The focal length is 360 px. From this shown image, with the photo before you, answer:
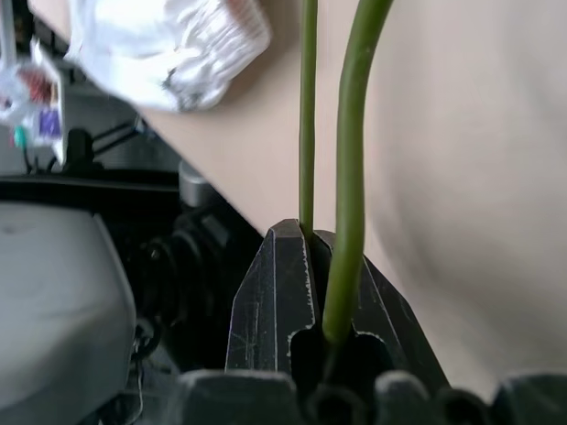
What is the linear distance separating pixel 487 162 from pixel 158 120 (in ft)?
0.691

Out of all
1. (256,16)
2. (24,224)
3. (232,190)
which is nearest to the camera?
(256,16)

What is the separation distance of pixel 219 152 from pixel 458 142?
0.129 metres

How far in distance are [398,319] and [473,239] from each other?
0.060 m

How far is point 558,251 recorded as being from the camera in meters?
0.094

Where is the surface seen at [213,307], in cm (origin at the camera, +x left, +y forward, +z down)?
(6.3, 32.8, 8.6)

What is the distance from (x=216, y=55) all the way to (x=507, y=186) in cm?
13.2

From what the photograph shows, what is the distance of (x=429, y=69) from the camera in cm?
11.0

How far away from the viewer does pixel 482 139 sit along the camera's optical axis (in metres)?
0.103

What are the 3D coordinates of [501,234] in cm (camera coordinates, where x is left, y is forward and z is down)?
(-6.2, 10.3, 0.6)

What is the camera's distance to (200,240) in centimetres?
35.2

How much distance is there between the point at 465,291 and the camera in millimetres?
112

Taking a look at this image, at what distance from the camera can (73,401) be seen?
254 millimetres

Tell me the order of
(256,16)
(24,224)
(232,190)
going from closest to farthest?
1. (256,16)
2. (232,190)
3. (24,224)

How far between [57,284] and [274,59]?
0.232m

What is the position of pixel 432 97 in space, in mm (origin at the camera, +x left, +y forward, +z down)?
(-46, 111, -35)

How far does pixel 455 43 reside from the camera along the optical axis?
0.341ft

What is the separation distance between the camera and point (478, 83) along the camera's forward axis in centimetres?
10.1

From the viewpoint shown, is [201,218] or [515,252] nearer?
[515,252]

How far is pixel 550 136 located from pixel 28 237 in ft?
1.098

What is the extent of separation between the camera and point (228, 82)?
172 mm

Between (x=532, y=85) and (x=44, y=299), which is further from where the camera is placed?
(x=44, y=299)

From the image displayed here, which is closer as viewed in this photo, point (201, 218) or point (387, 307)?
point (387, 307)
